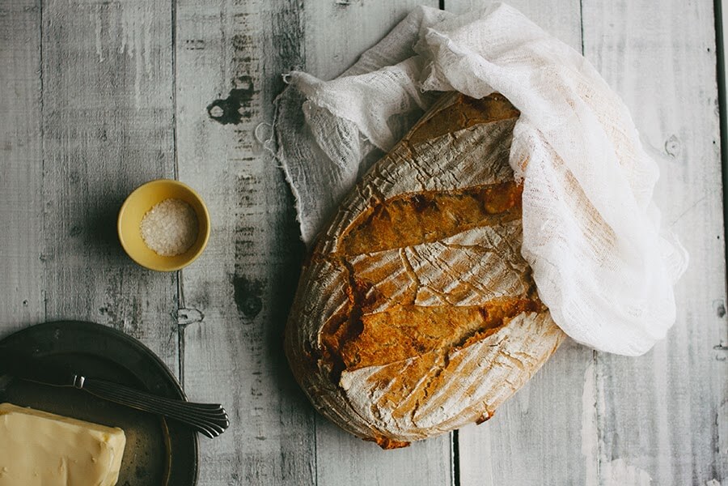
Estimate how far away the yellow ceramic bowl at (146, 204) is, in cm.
95.5
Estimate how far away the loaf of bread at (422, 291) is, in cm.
92.4
